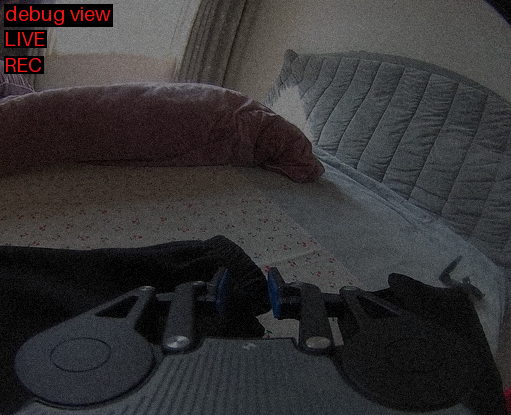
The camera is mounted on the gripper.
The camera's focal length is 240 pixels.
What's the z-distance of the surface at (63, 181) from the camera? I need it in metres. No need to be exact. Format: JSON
{"result_m": 0.37}
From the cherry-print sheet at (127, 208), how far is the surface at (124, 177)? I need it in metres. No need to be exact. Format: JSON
{"result_m": 0.14}
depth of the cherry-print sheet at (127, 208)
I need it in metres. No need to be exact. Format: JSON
{"result_m": 0.36}
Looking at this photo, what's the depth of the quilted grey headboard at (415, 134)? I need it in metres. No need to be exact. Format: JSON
{"result_m": 0.68}
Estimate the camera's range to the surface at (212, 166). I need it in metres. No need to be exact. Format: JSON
{"result_m": 0.62}
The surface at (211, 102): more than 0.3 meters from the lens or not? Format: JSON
{"result": true}
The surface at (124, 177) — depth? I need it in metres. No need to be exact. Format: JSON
{"result_m": 0.46}
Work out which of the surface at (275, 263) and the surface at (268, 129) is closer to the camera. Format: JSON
{"result": "surface at (275, 263)"}
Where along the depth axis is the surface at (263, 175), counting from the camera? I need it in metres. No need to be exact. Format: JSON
{"result_m": 0.67}
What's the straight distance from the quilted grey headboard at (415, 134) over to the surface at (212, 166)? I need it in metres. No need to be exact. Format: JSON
{"result_m": 0.74}
